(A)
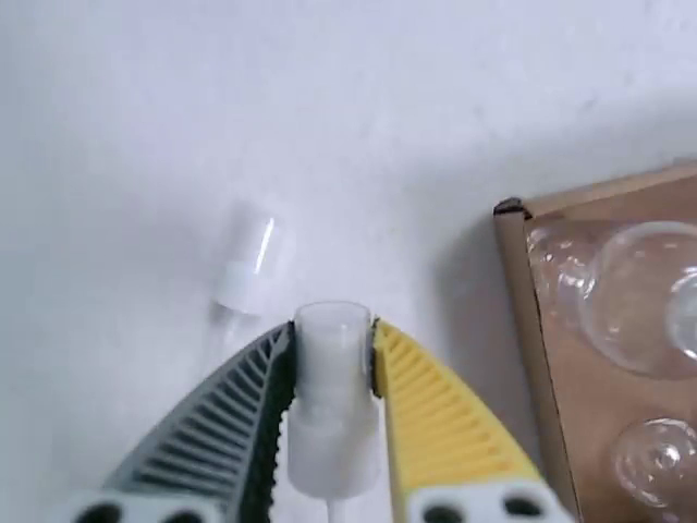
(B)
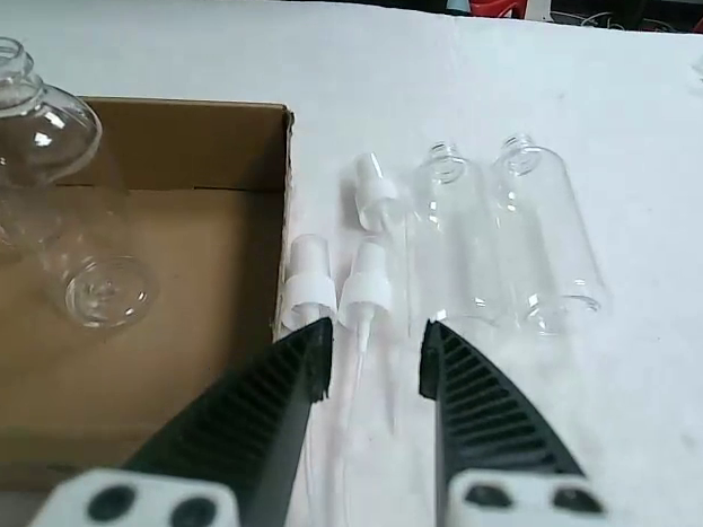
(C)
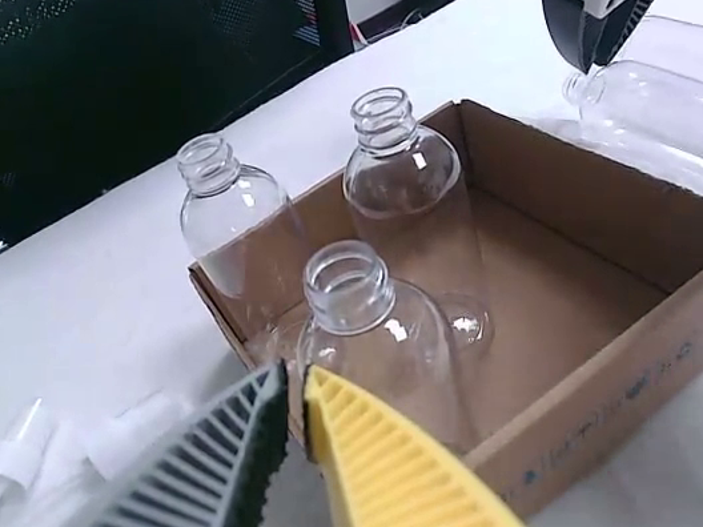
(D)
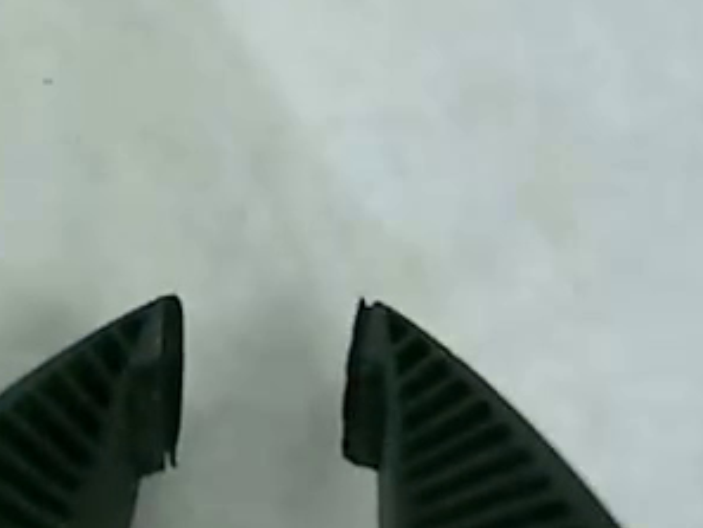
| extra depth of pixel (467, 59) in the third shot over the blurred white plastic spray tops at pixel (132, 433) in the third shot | 0.190 metres |
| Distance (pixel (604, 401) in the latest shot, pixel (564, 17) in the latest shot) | 0.053 metres |
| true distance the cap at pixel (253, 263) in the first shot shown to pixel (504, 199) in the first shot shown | 0.107 metres |
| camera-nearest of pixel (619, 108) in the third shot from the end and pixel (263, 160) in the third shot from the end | Pixel (263, 160) in the third shot from the end |
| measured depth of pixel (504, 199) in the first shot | 0.197 metres |
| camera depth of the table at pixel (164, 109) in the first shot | 0.204 metres |
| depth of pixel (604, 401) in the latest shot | 0.148 metres |
